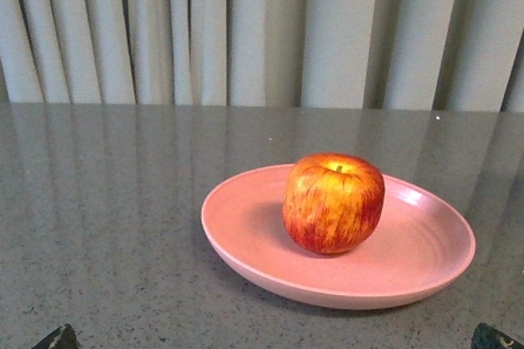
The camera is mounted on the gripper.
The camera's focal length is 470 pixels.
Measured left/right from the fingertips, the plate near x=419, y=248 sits 13.7 centimetres to the right.
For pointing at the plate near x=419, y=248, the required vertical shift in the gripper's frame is down.
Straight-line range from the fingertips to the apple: 21.5 centimetres.
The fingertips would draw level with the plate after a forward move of 21.8 centimetres.
